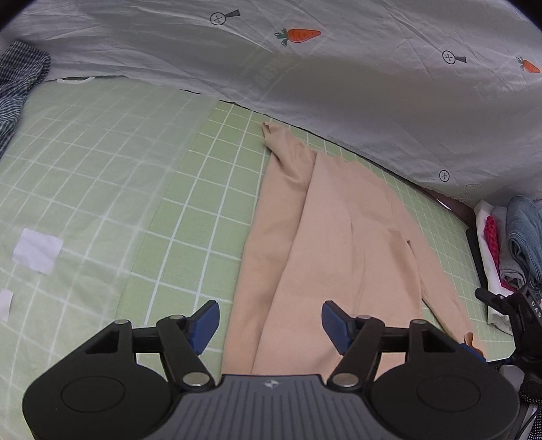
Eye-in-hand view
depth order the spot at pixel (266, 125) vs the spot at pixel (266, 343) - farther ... The spot at pixel (266, 125)
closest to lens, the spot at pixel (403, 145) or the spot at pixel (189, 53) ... The spot at pixel (189, 53)
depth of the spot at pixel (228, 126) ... 0.370 meters
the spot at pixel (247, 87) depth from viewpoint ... 0.416 meters
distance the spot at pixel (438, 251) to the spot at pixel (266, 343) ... 0.430 meters
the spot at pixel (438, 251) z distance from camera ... 0.437 meters
